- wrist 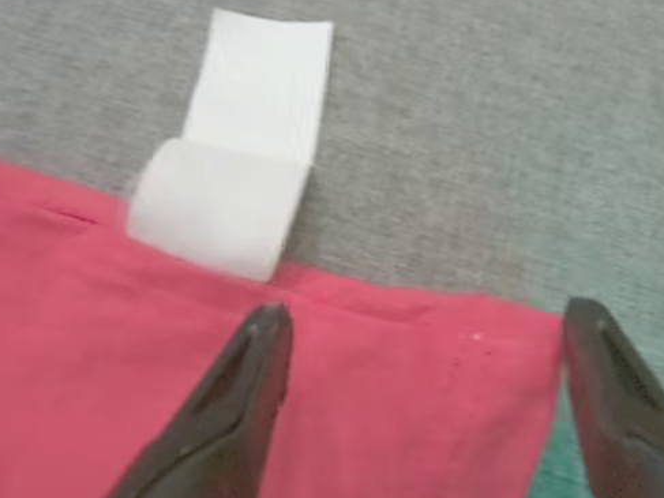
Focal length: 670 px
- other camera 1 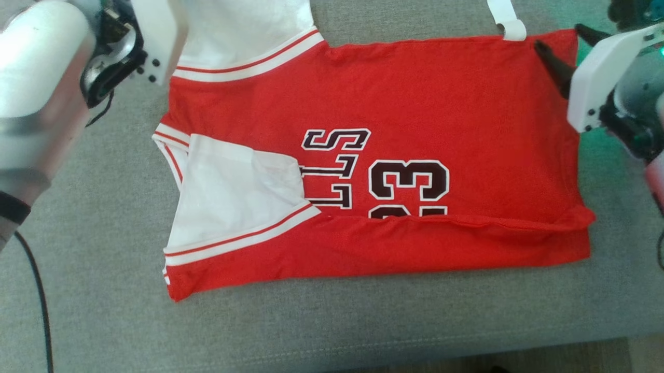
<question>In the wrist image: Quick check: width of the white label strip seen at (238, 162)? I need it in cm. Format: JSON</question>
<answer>{"value_cm": 2.7}</answer>
